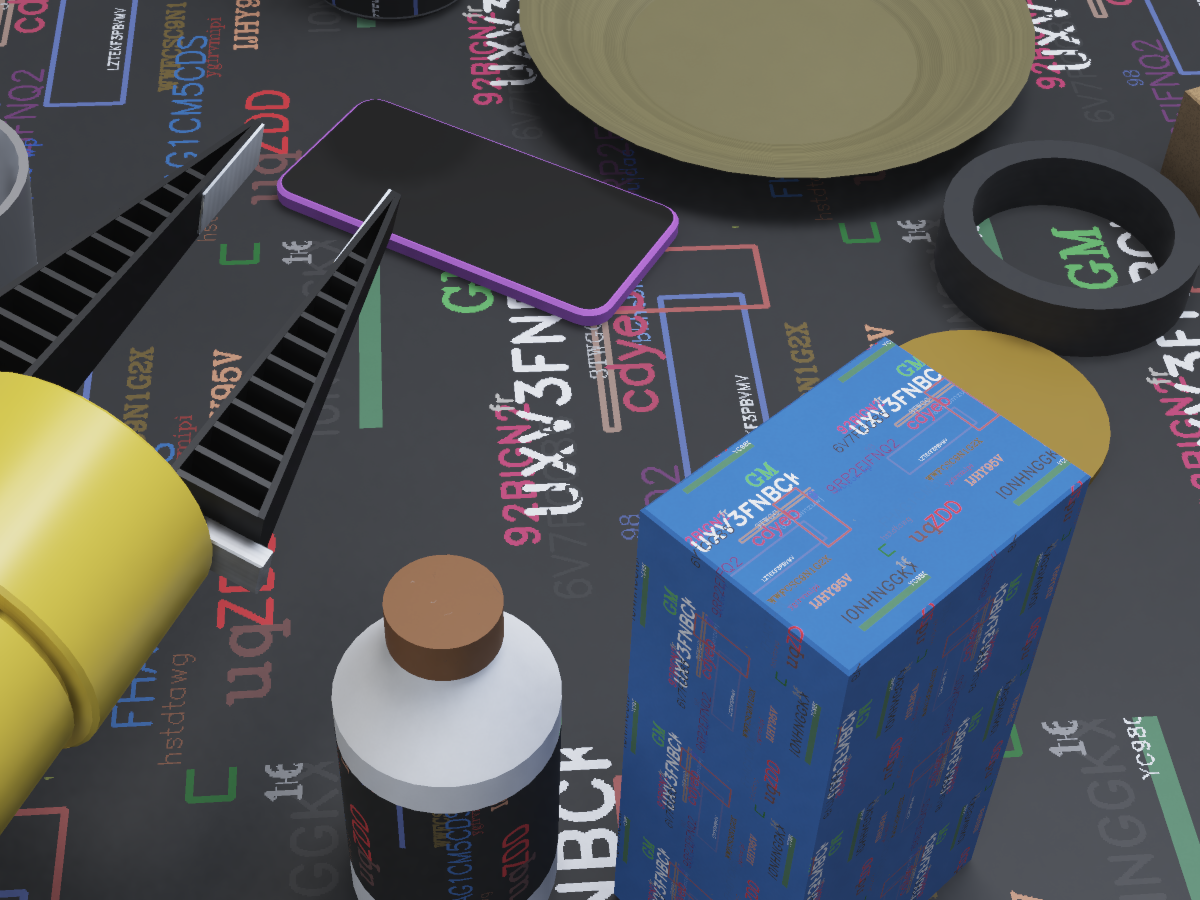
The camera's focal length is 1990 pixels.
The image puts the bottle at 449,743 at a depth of 49.8 cm.
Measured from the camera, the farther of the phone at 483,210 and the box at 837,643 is the phone.
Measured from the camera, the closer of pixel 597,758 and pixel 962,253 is pixel 597,758.
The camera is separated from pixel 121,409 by 70.3 cm.
